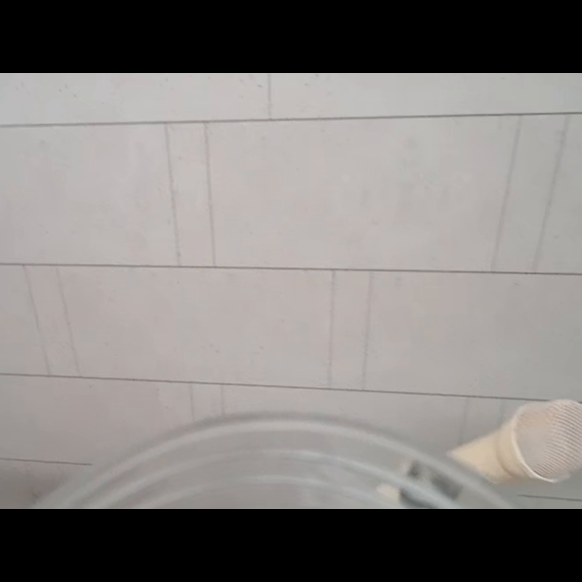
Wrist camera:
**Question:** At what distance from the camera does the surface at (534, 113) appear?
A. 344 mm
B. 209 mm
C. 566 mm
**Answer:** C

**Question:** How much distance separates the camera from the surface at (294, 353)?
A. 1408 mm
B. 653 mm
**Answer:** B

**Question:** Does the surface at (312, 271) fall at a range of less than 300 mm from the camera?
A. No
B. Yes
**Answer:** A

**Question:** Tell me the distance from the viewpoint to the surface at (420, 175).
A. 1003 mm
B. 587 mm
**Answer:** B

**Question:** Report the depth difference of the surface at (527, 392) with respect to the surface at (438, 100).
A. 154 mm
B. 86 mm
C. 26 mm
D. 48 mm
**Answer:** B

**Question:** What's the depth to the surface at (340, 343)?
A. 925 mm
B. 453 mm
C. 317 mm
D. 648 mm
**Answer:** D

